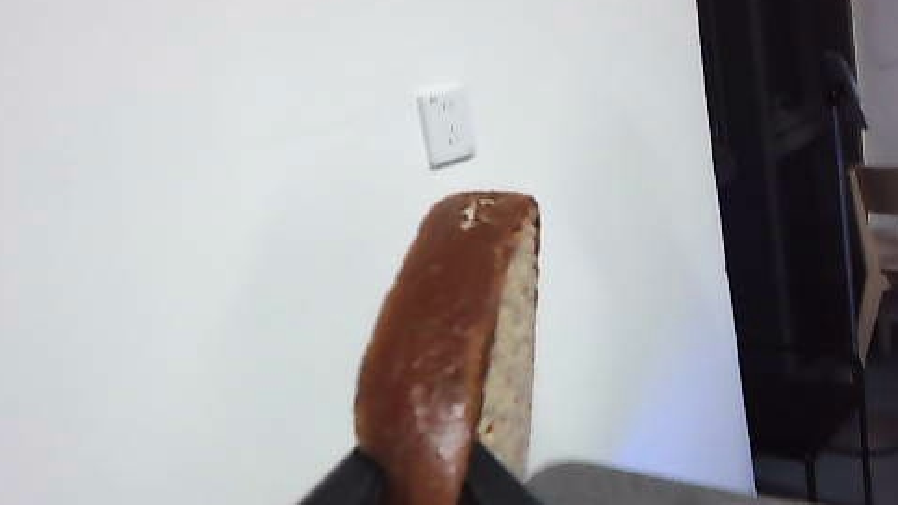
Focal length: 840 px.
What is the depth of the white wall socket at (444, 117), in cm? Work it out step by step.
Actual size ≈ 10.0 cm
Opposite edges: (438, 84), (453, 164)
Apparent size = √((453 − 438)² + (164 − 84)²) = 81 px
Distance = focal length × actual size ÷ apparent size = 840 × 10.0 ÷ 81 = 103.7 cm
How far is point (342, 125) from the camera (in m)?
0.919
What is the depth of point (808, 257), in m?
2.806
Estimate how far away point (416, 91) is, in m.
1.001
